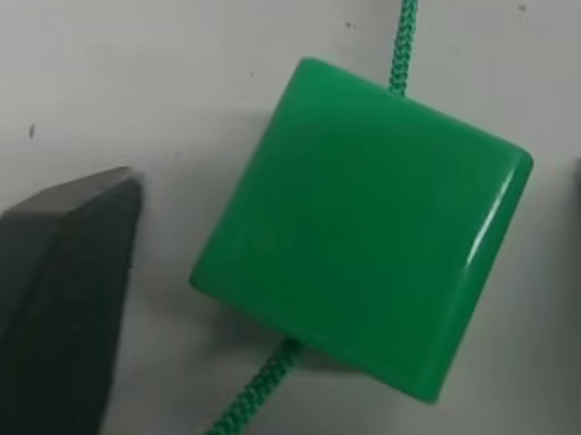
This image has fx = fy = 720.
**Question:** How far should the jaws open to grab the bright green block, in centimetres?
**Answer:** ~2.9 cm.

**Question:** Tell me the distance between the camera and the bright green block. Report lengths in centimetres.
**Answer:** ~7.9 cm.

